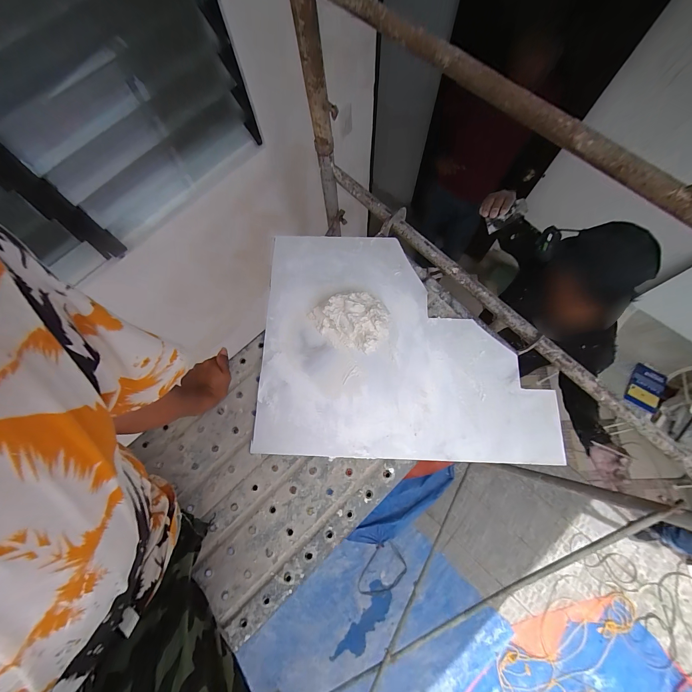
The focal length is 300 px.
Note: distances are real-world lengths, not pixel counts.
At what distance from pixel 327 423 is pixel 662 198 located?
1.828 feet

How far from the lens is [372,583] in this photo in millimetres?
2203

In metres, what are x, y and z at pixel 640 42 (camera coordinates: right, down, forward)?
(1.448, -1.489, 1.467)

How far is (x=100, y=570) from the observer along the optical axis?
0.626 ft

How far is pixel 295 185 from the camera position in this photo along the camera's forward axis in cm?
129.6

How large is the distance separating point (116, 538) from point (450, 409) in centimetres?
53.8

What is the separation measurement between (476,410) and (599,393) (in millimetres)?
270

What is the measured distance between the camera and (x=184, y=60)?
83.8 cm

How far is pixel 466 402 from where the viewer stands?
60.2 centimetres

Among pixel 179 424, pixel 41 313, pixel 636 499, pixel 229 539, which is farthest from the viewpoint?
pixel 636 499

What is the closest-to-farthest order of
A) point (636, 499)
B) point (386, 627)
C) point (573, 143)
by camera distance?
1. point (573, 143)
2. point (636, 499)
3. point (386, 627)

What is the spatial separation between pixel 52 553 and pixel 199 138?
1.296 m

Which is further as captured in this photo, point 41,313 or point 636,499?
point 636,499

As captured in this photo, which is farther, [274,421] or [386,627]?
[386,627]

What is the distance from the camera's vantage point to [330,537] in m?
0.552

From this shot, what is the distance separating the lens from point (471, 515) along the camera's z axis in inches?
91.07

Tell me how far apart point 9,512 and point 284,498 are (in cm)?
49.4

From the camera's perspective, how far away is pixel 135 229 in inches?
41.17

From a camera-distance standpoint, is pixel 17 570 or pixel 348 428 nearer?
pixel 17 570

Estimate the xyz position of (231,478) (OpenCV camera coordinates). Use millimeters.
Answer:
(-225, 260, 585)

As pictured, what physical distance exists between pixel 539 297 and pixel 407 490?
67.22 inches

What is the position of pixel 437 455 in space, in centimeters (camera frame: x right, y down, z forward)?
(17.6, 21.1, 57.5)

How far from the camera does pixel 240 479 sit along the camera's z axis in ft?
1.918
